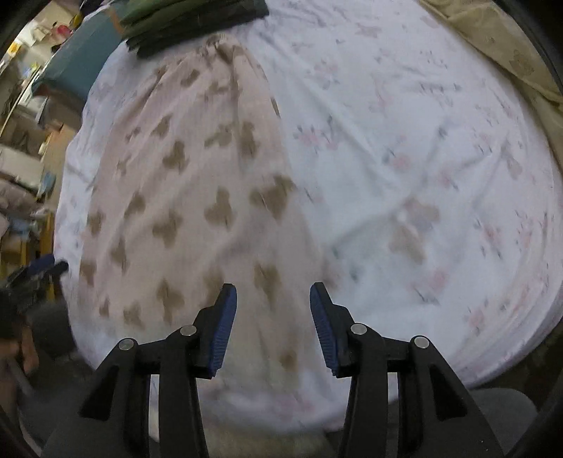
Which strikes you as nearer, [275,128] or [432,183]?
[432,183]

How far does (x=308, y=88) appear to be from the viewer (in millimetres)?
204

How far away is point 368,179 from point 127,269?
0.29m

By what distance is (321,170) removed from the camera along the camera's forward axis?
0.19 metres

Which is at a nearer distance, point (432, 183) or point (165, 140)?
point (432, 183)

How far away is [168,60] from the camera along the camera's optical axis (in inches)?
10.86

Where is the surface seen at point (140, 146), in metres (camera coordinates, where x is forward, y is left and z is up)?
(0.250, 0.190, 0.125)

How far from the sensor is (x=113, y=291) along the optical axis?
0.754 ft

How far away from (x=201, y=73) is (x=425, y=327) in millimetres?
425

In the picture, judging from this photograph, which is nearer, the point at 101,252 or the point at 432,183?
the point at 432,183

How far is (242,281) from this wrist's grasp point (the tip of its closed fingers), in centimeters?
7.1

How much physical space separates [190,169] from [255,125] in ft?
0.28

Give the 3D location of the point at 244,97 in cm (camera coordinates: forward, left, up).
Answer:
(22.3, 3.5, 16.5)

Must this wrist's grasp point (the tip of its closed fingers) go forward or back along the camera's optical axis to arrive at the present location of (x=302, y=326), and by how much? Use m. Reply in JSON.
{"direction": "forward", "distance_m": 0.049}

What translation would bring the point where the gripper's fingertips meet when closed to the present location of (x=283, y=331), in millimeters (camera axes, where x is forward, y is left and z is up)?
(52, -8, -51)

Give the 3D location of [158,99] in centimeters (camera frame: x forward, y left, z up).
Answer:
(25.8, 18.1, 21.1)

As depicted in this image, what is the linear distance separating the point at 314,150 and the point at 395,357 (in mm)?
183

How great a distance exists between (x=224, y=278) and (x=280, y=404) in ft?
0.48

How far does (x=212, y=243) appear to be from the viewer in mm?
206

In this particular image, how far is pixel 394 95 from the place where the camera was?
0.586 ft

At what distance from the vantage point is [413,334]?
15.6 centimetres

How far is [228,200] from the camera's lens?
208mm

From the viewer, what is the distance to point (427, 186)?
0.16m

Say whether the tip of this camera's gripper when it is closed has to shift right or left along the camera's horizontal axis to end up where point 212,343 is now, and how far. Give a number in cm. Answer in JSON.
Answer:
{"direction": "left", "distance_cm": 2.4}

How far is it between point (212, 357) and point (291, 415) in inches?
7.20
